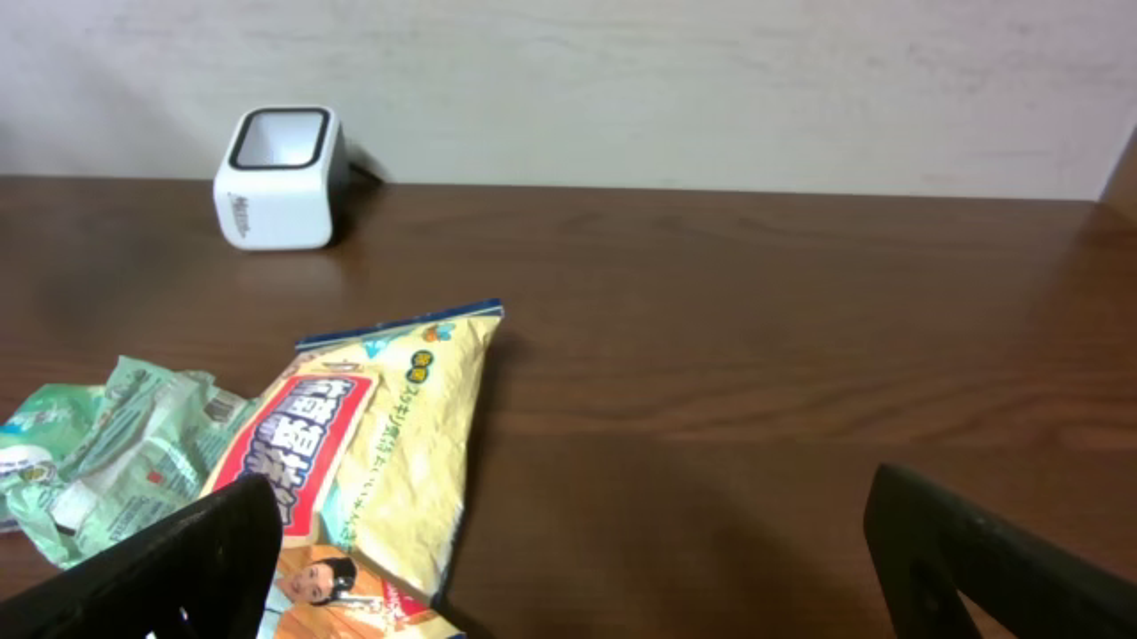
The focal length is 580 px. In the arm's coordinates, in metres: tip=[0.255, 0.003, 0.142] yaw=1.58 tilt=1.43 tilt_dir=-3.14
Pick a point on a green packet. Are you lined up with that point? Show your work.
Green packet: pixel (119, 446)
Spot straight below the gripper: below the picture
Offset right in the picture ≈ -0.191 m
Offset up in the picture ≈ 0.116 m
Picture right, in the arm's axes = (cos(yaw), sin(yaw)) = (cos(1.58), sin(1.58)) = (-0.009, 1.000)
Picture up, in the arm's axes = (-sin(yaw), cos(yaw)) = (-1.000, -0.009)
Move = offset right × picture right + offset up × picture up = -0.191 × (-0.009, 1.000) + 0.116 × (-1.000, -0.009) = (-0.114, -0.192) m
Goal = tip + move = (0.255, 0.003) + (-0.114, -0.192) = (0.141, -0.189) m
Length of the move = √((-0.114)² + (-0.192)²) = 0.223 m
Lined up (within 0.02 m)? 0.223 ≥ 0.02, so no
